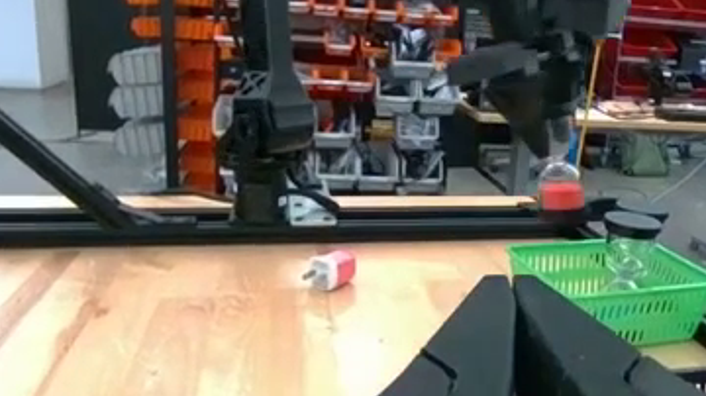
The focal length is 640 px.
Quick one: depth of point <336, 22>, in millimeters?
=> 2276 mm
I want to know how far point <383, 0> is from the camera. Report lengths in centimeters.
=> 224.9 cm
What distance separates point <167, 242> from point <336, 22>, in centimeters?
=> 171.8 cm
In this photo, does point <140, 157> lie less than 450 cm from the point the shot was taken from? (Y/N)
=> Y
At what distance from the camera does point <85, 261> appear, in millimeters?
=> 657 mm
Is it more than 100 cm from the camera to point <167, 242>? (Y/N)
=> N
